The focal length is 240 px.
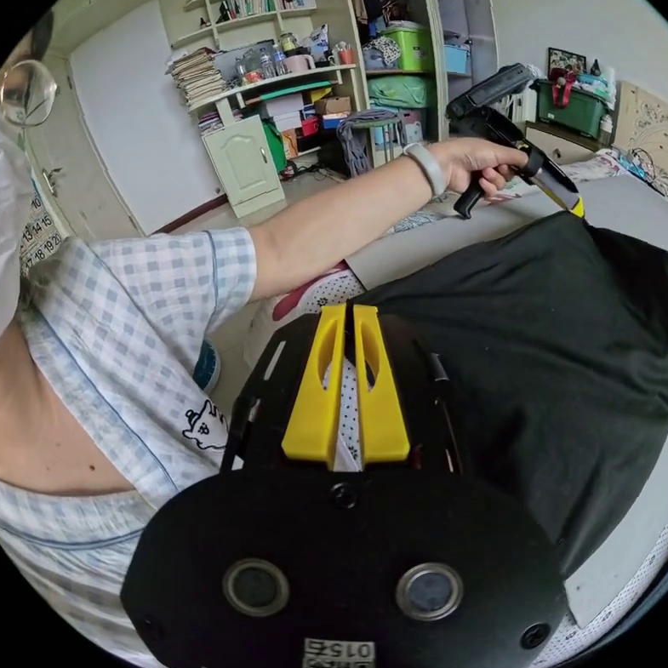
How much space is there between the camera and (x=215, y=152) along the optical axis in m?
1.316

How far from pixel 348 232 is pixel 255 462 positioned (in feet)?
0.823

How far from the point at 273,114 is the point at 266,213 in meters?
0.902

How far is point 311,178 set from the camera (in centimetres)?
201.2

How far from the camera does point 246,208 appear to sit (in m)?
1.755

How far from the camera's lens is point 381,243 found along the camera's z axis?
0.304m

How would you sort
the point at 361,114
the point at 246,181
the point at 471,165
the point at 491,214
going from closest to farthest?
the point at 471,165 < the point at 491,214 < the point at 361,114 < the point at 246,181

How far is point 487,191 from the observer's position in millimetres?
244

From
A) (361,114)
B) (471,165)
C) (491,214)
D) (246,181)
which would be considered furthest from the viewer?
(246,181)

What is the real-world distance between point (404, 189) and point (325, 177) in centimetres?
213.7

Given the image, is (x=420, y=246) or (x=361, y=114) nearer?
(x=420, y=246)

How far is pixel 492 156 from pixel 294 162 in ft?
8.147

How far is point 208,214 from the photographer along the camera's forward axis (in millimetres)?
2052

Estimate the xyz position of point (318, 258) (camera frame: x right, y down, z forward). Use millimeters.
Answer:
(-18, -86, 266)

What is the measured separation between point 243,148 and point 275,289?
5.939 feet

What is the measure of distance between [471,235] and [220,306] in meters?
0.335

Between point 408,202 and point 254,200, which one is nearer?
point 408,202

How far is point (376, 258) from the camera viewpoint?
11.34 inches

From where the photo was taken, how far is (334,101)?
1.404 meters

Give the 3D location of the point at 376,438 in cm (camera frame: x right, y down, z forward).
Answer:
(1.2, 3.0, 6.5)

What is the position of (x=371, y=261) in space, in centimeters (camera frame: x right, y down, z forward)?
(4.6, -8.9, 28.7)

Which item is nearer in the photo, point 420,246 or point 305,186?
point 420,246

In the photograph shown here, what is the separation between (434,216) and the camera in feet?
1.062
